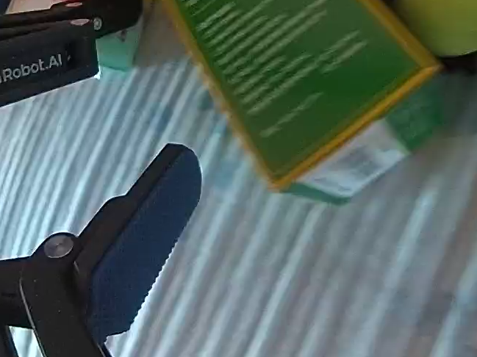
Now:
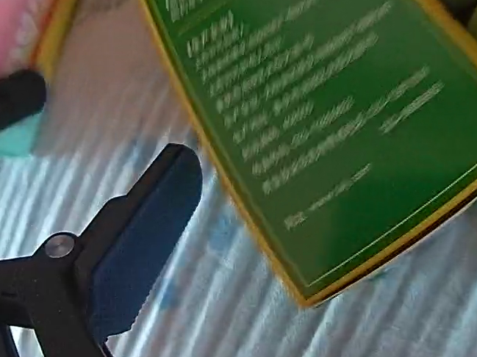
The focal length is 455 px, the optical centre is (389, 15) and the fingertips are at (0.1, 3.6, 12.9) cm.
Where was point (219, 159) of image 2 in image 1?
[223, 94]
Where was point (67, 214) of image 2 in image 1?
[95, 181]
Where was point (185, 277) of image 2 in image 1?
[195, 213]
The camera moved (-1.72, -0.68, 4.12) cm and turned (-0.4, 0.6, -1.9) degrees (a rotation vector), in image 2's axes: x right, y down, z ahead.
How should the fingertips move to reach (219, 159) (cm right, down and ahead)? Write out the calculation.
Same point in image 1: (223, 94)
Lens distortion: large, but it mostly cancels out here
With the camera's turn undone = (223, 94) rotated by (0.4, -0.6, 1.9) degrees = (215, 85)
Shift in y = 85 - 159 = -74 px
Pixels from centre = 85 - 15 = 70 px
Depth = (focal length * move down - pixels from centre * move ahead) / shift = (455 * (-0.68) - 70 * 4.12) / (-74) = (-309.4 - 288.4) / (-74) = -597.8 / (-74) = 8.1 cm
Right of the camera: about -3.3 cm
Down from the camera: about 2.8 cm
From the fingertips = (right, down, depth) - fingertips = (-3.3, 2.8, 8.1) - (0.1, 3.6, 12.9) = (-3.4, -0.8, -4.8) cm
Would closing now pinch that exact spot? no
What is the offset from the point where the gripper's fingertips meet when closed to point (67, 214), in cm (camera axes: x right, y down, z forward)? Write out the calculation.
Same point in image 1: (95, 181)
Lens distortion: too large to triangulate
Estimated depth: about 12.2 cm
Right of the camera: about -11.7 cm
Down from the camera: about 7.2 cm
From the fingertips = (right, down, depth) - fingertips = (-11.7, 7.2, 12.2) - (0.1, 3.6, 12.9) = (-11.8, 3.6, -0.7) cm
Would closing now pinch that exact spot? no
